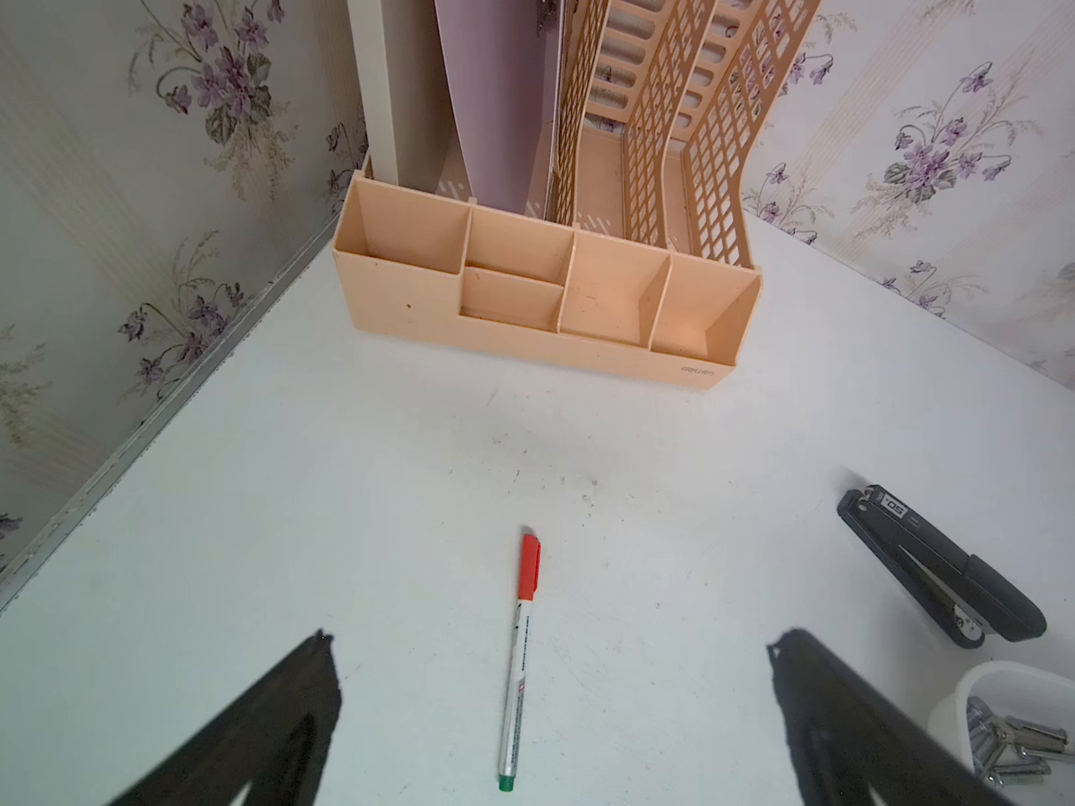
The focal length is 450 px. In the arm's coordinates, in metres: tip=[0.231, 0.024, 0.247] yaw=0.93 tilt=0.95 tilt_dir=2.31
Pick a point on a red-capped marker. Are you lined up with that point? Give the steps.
Red-capped marker: at (530, 566)
Going straight down, the gripper lands at: (472, 642)
Gap right in the picture ≈ 0.037 m
Gap up in the picture ≈ 0.046 m
Picture right, in the arm's axes = (cos(yaw), sin(yaw)) = (cos(0.93), sin(0.93)) = (0.598, 0.802)
Picture up, in the arm's axes = (-sin(yaw), cos(yaw)) = (-0.802, 0.598)
Move = gap right × picture right + gap up × picture up = 0.037 × (0.598, 0.802) + 0.046 × (-0.802, 0.598) = (-0.015, 0.057) m
Goal = tip + move = (0.231, 0.024) + (-0.015, 0.057) = (0.216, 0.081) m
Length of the move = √((-0.015)² + 0.057²) = 0.059 m
Lined up (within 0.02 m)? 0.059 ≥ 0.02, so no
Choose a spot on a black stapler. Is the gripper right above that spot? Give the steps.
Black stapler: at (965, 594)
Going straight down, the gripper lands at: (472, 642)
Gap right in the picture ≈ 0.398 m
Gap up in the picture ≈ 0.030 m
Picture right, in the arm's axes = (cos(yaw), sin(yaw)) = (cos(0.93), sin(0.93)) = (0.598, 0.802)
Picture up, in the arm's axes = (-sin(yaw), cos(yaw)) = (-0.802, 0.598)
Move = gap right × picture right + gap up × picture up = 0.398 × (0.598, 0.802) + 0.030 × (-0.802, 0.598) = (0.214, 0.337) m
Goal = tip + move = (0.231, 0.024) + (0.214, 0.337) = (0.445, 0.361) m
Length of the move = √(0.214² + 0.337²) = 0.399 m
Lined up (within 0.02 m)? 0.399 ≥ 0.02, so no
